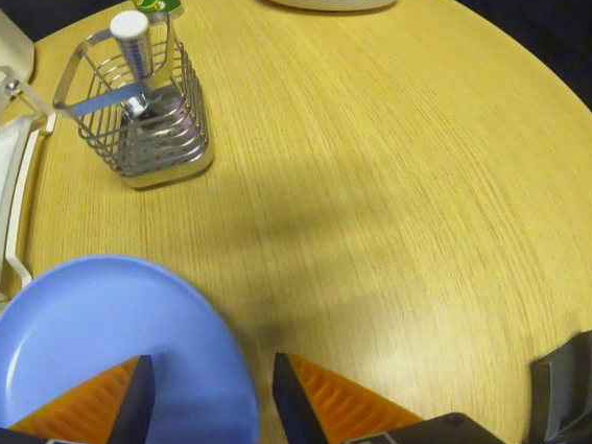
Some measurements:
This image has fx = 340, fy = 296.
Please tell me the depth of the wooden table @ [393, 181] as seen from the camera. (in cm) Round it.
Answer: Around 21 cm
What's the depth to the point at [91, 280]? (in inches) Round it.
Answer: Around 7 in
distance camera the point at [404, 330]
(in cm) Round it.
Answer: Around 17 cm
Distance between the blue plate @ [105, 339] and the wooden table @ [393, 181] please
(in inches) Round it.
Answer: Around 8 in
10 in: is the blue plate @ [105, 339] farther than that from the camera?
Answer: Nope
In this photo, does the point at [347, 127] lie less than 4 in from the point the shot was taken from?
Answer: Nope
